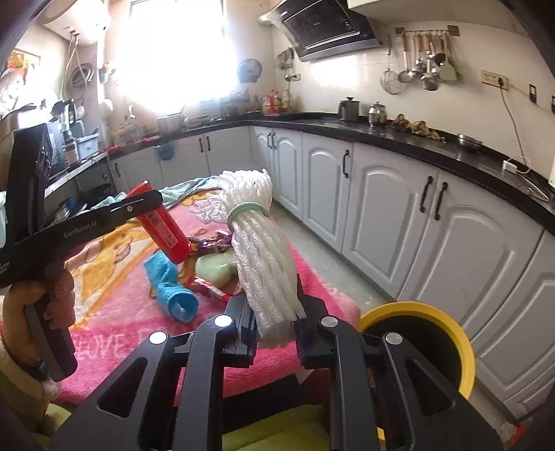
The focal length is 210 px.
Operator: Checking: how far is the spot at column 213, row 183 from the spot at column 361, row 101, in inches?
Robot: 46.8 inches
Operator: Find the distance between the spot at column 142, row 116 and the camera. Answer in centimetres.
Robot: 163.7 centimetres
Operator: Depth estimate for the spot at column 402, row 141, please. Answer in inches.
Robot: 22.5 inches
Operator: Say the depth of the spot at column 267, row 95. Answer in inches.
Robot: 79.0 inches
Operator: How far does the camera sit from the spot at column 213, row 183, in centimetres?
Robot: 81.2 centimetres
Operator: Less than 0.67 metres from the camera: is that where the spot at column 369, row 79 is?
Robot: no
